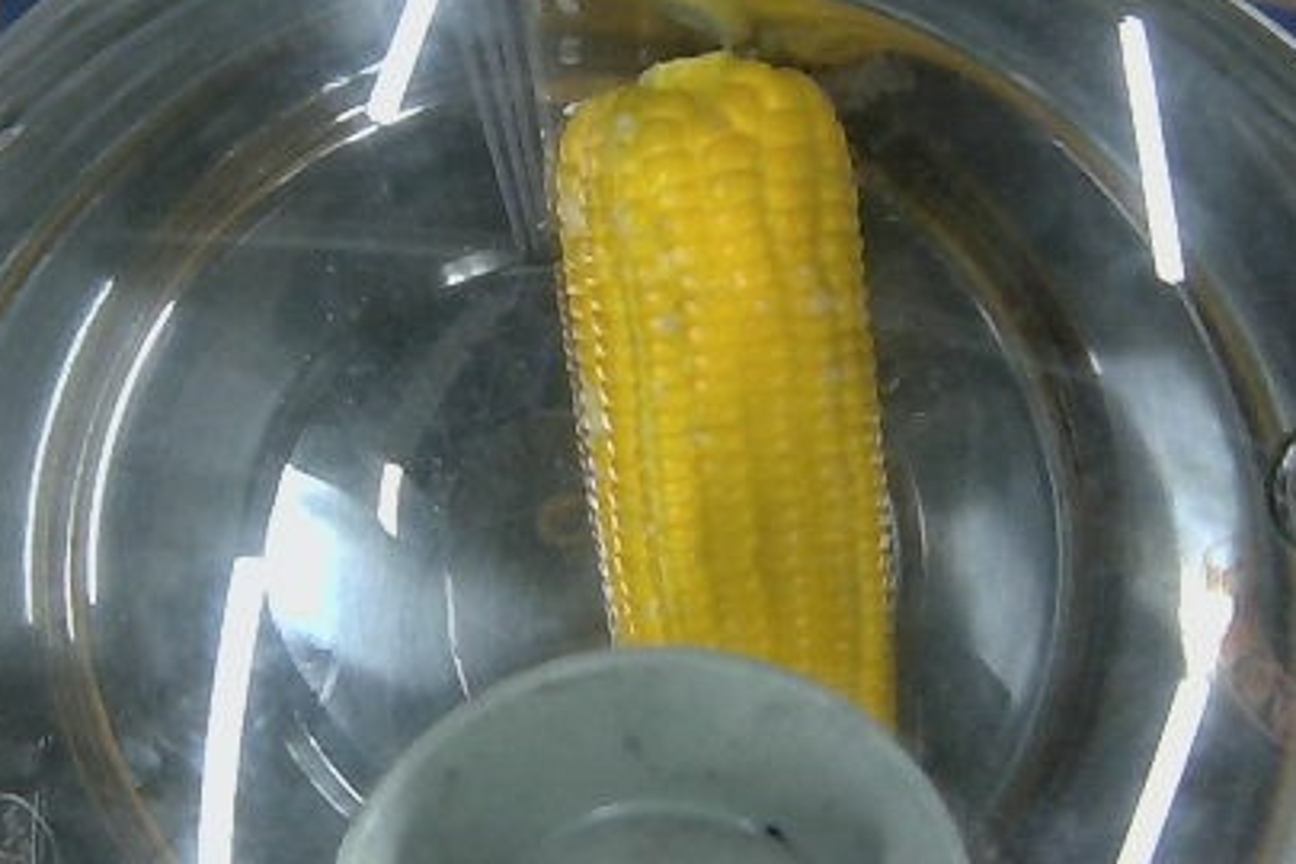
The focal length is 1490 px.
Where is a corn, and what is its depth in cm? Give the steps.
Position in the image: (715, 292)
Opposite edges: (576, 413), (875, 377)
Span in pixels = sqrt((875 - 576)^2 + (413 - 377)^2) = 301 px
Actual span: about 5.0 cm
Distance = focal length * actual span / span in pixels = 1490 * 5.0 / 301 = 24.8 cm
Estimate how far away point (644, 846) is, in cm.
13.5
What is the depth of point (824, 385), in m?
0.240
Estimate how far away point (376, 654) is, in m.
0.285
